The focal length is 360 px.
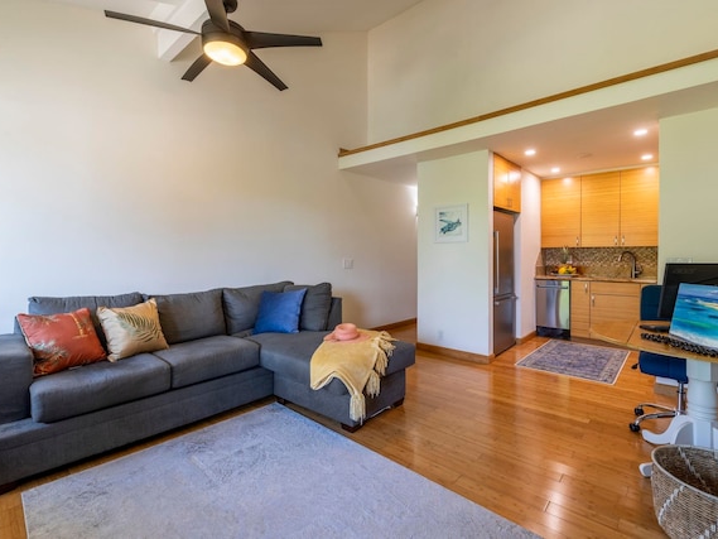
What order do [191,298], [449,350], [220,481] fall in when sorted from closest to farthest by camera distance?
1. [220,481]
2. [191,298]
3. [449,350]

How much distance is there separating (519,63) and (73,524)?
5.24 metres

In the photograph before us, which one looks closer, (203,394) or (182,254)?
(203,394)

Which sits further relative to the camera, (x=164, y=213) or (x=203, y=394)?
(x=164, y=213)

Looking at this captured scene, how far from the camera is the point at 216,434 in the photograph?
2585 millimetres

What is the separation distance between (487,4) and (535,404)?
4.39 metres

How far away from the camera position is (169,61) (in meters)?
3.41

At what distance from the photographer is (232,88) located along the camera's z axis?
154 inches

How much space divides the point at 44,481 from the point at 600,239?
6.18 metres

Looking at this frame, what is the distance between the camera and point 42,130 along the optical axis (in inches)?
111

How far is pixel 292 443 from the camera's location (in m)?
2.44

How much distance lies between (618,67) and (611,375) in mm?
3007

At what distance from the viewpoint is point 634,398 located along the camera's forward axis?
3.04 metres

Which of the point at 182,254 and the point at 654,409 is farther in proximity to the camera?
the point at 182,254

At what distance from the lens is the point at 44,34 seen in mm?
2810

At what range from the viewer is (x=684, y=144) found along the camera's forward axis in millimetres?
2998

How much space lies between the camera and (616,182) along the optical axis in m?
4.88

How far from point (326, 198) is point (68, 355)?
326 centimetres

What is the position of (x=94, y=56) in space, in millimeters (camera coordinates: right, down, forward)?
(-2186, -1761, 3023)

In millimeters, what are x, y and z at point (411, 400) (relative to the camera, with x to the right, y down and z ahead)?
(458, 1129, 3104)

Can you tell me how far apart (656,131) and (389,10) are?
11.7ft

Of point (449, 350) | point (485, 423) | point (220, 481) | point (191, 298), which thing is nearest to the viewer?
point (220, 481)

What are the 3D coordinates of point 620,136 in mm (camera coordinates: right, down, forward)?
(2564, -1299, 3505)
